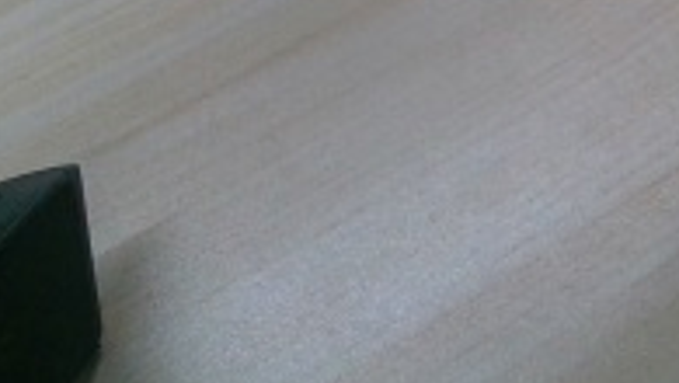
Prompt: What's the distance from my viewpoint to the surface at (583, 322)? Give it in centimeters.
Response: 10.1

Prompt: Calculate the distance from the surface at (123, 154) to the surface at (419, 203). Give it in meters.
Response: 0.045

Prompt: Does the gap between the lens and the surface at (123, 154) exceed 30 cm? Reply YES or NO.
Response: NO

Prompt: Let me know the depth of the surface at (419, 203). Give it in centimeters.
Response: 10.9

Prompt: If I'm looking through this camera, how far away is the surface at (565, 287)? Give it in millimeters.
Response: 103

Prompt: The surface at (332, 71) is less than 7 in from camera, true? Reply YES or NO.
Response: YES

